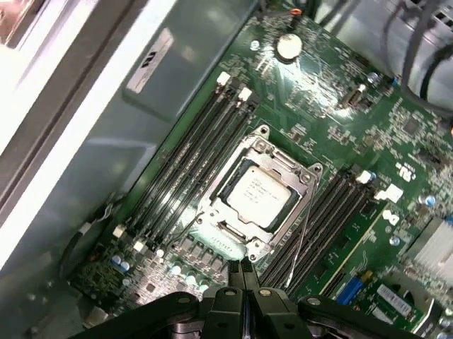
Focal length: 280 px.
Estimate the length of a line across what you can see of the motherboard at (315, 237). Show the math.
Physical size: about 23.1 cm
Endpoints: (166, 138), (438, 320)
Apparent size = sqrt((438 - 166)^2 + (320 - 138)^2) = 327 px
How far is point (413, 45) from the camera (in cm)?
18.0
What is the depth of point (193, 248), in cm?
23.7
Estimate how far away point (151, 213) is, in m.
0.238
